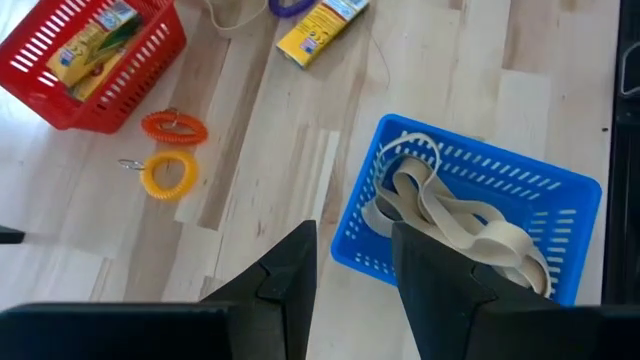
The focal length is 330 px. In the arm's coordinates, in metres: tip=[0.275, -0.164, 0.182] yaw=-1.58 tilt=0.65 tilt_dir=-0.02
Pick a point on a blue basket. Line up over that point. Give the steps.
Blue basket: at (560, 190)
Going straight down, the gripper lands at: (337, 261)
Error right in the image ≈ 0.162 m
Error up in the image ≈ 0.047 m
Image right, in the arm's axes = (cos(yaw), sin(yaw)) = (cos(-1.58), sin(-1.58)) = (-0.009, -1.000)
Image up, in the arm's axes = (-sin(yaw), cos(yaw)) = (1.000, -0.009)
Move = error right · image right + error up · image up = 0.162 · (-0.009, -1.000) + 0.047 · (1.000, -0.009) = (0.046, -0.162) m
Target = tip + move = (0.275, -0.164) + (0.046, -0.162) = (0.321, -0.326) m
Distance to move = √(0.046² + (-0.162)²) = 0.168 m
Lined up before the move (within 0.02 m)? 0.168 ≥ 0.02, so no
